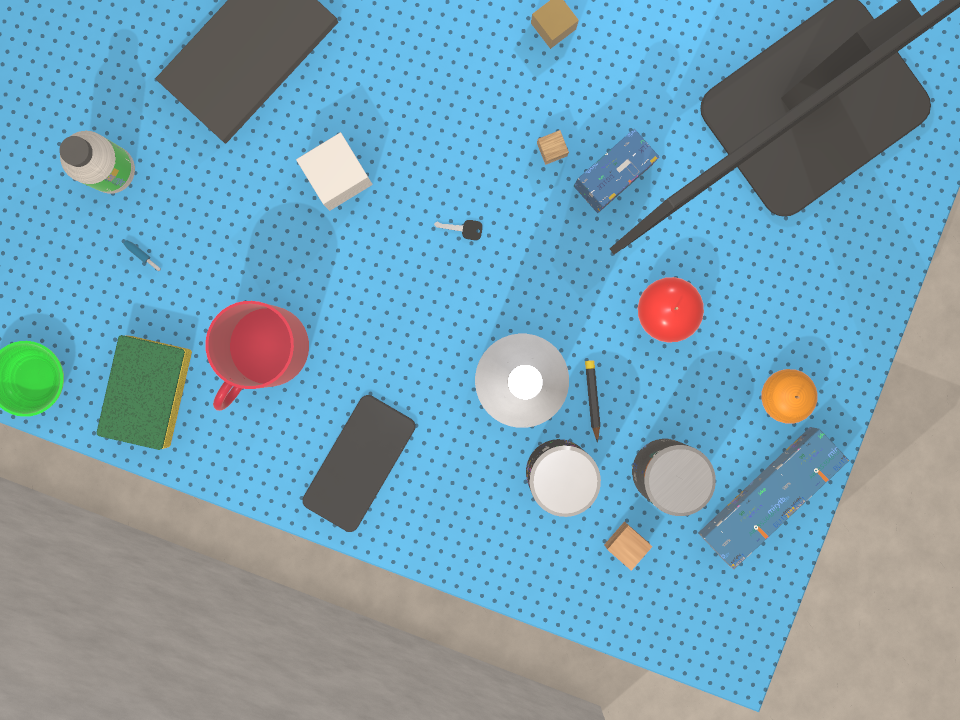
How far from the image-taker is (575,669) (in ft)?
7.408

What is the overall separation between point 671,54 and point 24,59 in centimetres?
73.0

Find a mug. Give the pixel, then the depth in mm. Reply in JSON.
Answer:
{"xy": [254, 348], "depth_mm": 1342}

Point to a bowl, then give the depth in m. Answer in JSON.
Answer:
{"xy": [29, 378], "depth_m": 1.342}

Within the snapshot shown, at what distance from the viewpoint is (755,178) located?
1.336 metres

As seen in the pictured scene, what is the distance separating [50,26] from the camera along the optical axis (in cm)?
134.6

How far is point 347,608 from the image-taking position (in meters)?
2.258

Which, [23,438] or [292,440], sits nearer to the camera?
[292,440]

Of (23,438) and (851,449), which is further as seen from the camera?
(23,438)

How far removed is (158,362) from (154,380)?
0.020 metres

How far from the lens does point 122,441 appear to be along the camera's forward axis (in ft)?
4.289

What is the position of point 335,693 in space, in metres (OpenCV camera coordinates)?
(-0.211, 0.487, 1.744)

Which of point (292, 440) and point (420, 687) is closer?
point (292, 440)

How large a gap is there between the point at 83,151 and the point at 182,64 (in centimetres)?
17.1

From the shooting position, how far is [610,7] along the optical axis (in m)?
1.346

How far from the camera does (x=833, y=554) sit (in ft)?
7.408

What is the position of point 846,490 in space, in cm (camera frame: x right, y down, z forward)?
(69.4, 24.7, 225.8)

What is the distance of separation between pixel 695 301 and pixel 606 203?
143 mm

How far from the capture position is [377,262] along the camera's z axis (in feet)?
4.415
